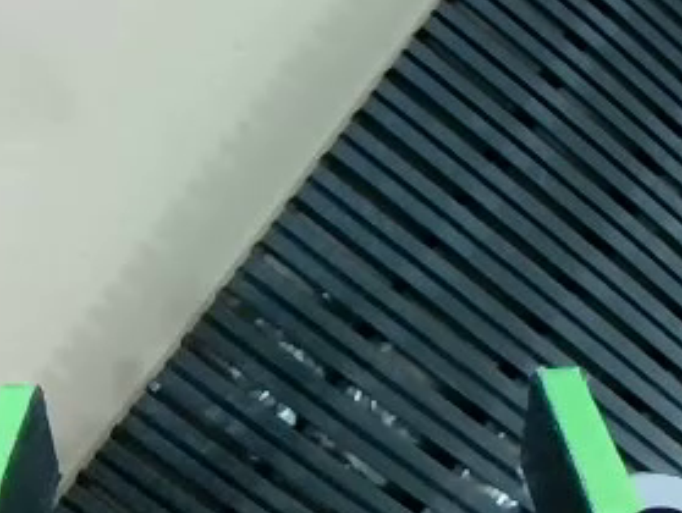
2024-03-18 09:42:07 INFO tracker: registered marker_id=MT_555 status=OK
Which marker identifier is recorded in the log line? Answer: MT_555
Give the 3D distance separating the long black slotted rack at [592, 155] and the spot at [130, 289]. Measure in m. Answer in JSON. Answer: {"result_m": 0.141}
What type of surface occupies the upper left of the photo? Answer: A plain, pale surface.
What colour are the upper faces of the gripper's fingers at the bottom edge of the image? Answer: They are bright green.
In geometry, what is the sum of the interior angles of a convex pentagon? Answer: The interior angles of a convex pentagon sum to 540 degrees.
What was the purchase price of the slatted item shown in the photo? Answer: The photo cannot tell.
